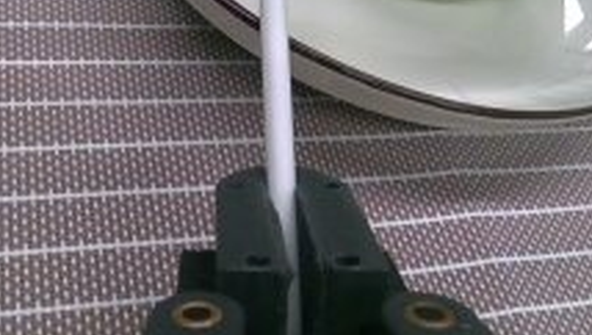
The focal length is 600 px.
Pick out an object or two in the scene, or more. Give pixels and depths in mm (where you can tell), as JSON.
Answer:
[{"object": "thin white chopstick", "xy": [272, 20]}, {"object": "white plate", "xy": [526, 84], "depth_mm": 178}]

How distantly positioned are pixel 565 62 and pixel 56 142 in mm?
146

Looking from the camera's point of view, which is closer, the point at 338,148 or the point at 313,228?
the point at 313,228

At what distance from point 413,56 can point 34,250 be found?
0.374 ft

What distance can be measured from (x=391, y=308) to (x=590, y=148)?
138mm

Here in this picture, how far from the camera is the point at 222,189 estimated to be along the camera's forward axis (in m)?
0.101

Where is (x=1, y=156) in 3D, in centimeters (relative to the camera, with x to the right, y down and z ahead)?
(-6.6, -0.3, 12.7)

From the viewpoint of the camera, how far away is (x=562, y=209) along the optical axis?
0.172m

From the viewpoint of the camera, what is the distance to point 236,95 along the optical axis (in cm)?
15.7

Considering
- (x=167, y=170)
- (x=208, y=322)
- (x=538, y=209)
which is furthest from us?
(x=538, y=209)

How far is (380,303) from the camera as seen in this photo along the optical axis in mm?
79

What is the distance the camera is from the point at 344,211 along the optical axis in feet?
0.308

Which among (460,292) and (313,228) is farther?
(460,292)

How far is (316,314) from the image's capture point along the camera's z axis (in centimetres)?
8.1

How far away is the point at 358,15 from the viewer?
0.177 metres

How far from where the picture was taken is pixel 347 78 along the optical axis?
131mm

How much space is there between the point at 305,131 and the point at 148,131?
0.135 ft

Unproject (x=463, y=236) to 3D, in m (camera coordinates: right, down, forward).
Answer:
(0.041, 0.017, 0.156)
